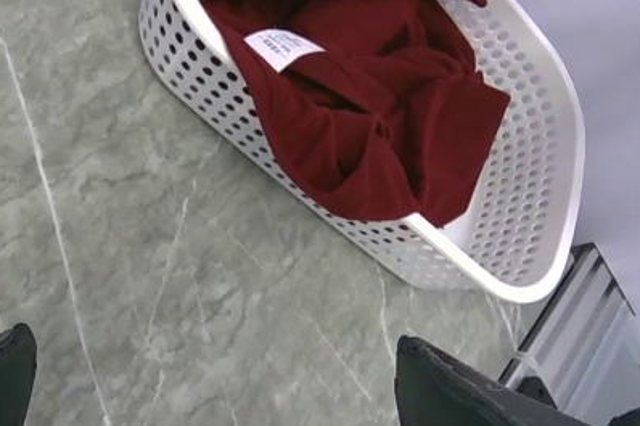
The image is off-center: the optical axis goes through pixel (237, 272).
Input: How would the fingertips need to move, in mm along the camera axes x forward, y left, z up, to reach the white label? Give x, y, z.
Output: [177, -28, 135]
